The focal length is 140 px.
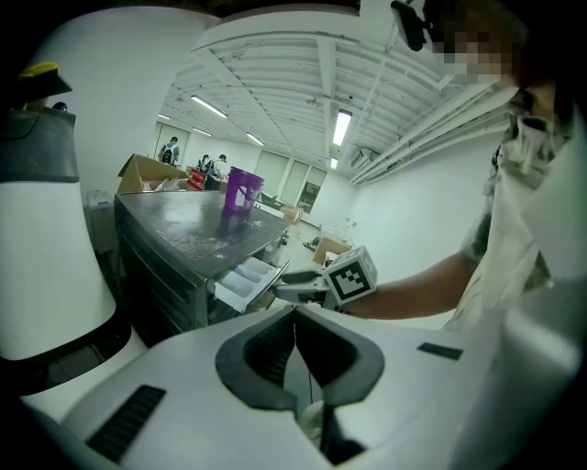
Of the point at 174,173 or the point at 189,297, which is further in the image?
the point at 174,173

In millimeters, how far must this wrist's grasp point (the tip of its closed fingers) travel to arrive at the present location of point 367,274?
135

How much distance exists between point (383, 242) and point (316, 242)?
1.862 meters

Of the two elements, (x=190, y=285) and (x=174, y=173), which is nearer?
(x=190, y=285)

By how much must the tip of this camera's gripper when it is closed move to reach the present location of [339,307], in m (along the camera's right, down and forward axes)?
(0.071, 0.068, 0.107)

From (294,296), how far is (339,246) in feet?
9.661

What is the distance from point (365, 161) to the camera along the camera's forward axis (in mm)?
2992

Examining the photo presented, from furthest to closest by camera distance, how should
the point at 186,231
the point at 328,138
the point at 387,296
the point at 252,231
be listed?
the point at 328,138
the point at 252,231
the point at 186,231
the point at 387,296

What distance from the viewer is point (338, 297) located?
21.0cm

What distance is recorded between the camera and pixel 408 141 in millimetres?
1394

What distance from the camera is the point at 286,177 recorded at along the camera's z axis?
5.115 m

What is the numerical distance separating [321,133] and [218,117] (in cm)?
349.3

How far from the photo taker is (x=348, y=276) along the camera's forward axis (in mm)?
204

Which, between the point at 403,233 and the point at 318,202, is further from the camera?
the point at 318,202

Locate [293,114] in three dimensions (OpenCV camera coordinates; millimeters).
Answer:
(5, -2826, 2587)

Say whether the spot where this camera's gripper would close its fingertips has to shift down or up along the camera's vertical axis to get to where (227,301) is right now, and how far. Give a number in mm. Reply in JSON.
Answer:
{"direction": "down", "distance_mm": 91}

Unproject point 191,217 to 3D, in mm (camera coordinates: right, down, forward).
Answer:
(-323, -61, 376)

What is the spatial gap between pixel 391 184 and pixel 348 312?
10.553 ft

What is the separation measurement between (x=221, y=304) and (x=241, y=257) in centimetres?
12.4

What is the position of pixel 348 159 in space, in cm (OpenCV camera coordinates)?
(170.8, -239.1, 379.4)

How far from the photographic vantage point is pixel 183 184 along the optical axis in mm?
681

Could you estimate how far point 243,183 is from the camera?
1.811 ft

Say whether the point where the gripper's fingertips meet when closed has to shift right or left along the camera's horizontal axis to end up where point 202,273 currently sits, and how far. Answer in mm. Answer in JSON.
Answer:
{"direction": "left", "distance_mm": 168}

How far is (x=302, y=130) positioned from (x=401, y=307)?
4.342 m

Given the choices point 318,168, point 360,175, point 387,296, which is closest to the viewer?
point 387,296

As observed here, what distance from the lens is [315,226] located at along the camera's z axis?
17.144 feet

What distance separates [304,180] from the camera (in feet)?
16.444
